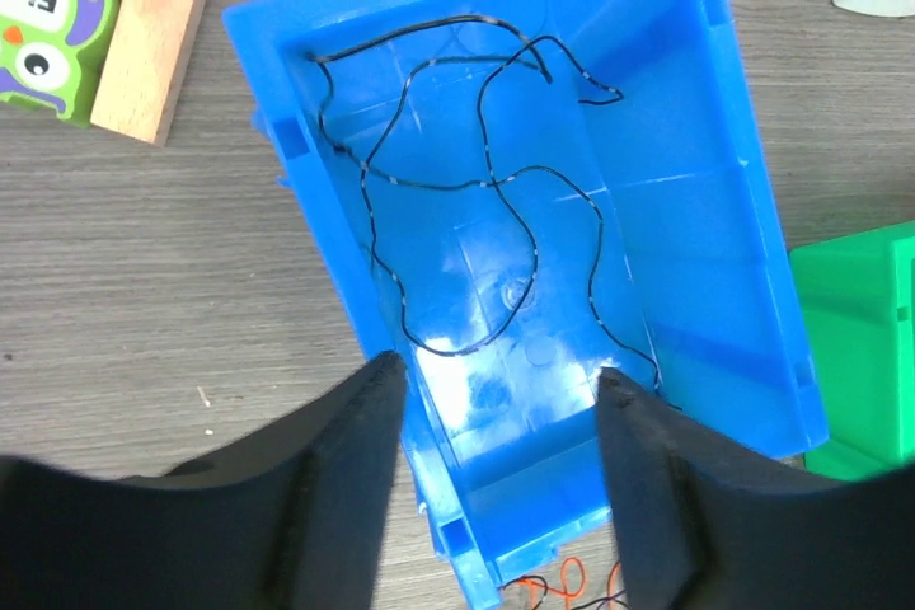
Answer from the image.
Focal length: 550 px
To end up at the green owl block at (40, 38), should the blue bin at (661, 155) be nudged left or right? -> Left
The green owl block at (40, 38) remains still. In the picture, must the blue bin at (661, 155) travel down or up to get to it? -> Up
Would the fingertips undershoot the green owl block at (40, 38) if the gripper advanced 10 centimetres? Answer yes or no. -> Yes
